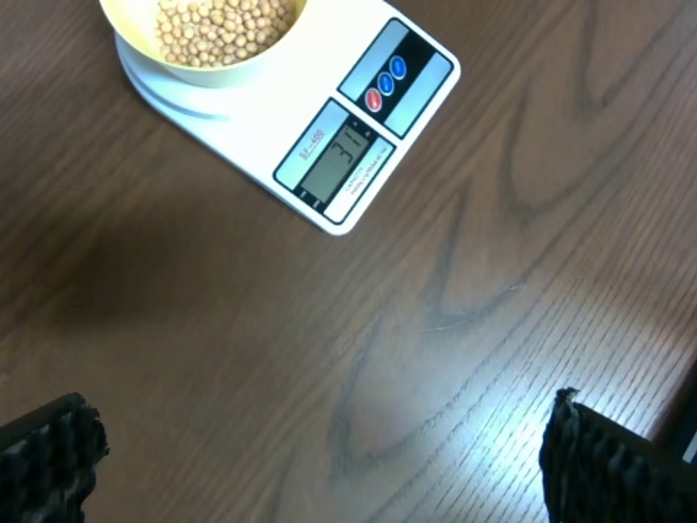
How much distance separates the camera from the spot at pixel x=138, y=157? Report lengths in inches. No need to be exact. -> 13 in
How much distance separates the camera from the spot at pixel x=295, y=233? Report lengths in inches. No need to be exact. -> 13 in
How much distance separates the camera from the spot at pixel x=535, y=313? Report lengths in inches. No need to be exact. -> 13 in
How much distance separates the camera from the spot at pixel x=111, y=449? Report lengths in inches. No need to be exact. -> 12 in
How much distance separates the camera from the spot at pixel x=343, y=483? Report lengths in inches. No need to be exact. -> 12 in
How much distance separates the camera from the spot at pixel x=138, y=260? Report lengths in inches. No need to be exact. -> 12 in
